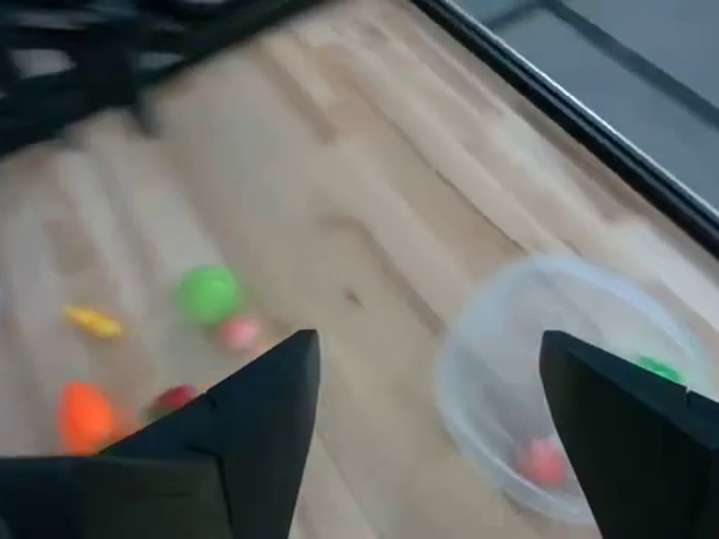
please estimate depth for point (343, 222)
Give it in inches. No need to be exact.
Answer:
19
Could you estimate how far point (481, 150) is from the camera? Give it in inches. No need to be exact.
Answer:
20
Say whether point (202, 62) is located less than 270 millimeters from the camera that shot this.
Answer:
no
